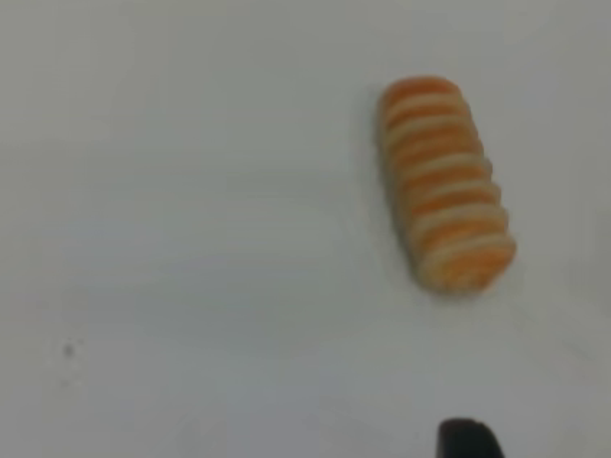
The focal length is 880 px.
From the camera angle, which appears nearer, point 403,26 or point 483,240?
point 483,240

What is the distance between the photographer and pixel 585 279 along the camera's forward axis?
545 millimetres

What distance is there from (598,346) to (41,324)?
1.063ft

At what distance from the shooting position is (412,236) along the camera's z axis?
523mm

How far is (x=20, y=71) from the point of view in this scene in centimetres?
58.6

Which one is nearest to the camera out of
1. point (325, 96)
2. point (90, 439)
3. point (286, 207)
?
point (90, 439)

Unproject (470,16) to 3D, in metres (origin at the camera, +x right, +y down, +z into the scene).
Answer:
(0.119, -0.153, 0.648)

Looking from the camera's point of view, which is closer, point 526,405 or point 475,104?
point 526,405

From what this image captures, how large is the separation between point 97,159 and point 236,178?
0.09m

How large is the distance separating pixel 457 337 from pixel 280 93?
204 mm

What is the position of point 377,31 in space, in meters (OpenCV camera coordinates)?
(0.051, -0.139, 0.633)

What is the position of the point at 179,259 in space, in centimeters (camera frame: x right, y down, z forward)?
(-7.5, 1.8, 52.8)

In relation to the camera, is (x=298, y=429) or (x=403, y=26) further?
(x=403, y=26)

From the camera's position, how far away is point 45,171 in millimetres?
550

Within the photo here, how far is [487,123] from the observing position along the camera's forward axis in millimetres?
601

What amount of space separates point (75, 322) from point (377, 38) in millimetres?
289

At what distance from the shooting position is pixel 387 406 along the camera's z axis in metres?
0.49

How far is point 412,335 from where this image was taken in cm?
51.6

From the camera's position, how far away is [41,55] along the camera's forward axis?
0.59 m

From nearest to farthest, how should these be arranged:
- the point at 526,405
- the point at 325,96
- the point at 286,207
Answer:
1. the point at 526,405
2. the point at 286,207
3. the point at 325,96

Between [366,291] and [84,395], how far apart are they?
172mm

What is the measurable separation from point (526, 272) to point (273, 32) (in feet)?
0.79

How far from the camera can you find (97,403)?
47.9 cm
